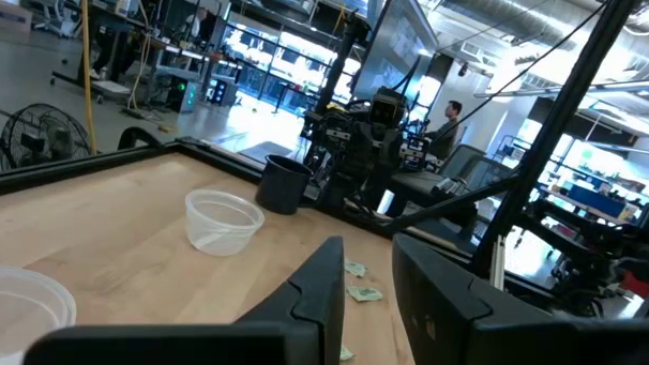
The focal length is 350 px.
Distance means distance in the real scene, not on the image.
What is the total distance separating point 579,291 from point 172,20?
4.716 metres

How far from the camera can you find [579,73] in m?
0.638

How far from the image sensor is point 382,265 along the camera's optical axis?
0.612 m

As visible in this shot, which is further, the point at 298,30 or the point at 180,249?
the point at 298,30

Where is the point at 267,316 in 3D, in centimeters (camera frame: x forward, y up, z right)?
(6.0, -2.3, -1.0)

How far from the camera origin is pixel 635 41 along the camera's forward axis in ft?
11.575

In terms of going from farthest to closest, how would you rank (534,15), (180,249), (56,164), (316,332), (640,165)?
1. (640,165)
2. (534,15)
3. (56,164)
4. (180,249)
5. (316,332)

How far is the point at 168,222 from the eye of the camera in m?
0.471

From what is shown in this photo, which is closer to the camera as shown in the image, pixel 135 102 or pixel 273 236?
pixel 273 236

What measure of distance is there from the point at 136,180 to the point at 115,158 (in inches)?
2.32

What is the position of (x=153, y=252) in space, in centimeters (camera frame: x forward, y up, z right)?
(39.6, -7.9, -19.4)

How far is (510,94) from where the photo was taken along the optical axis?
4475 mm

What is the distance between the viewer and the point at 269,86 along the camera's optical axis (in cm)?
474.8

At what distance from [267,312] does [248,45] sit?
201.13 inches

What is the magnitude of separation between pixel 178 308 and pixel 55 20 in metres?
5.883

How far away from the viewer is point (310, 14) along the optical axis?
463.9cm

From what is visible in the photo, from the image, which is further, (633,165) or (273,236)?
(633,165)

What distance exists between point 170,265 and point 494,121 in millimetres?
5091

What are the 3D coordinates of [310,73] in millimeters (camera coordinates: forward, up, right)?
(4615, 1447, -190)

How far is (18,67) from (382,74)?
4020 mm

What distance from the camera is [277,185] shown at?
2.149 ft

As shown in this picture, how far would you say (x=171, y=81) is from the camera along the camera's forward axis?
14.126 ft

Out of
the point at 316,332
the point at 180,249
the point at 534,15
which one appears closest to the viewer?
the point at 316,332
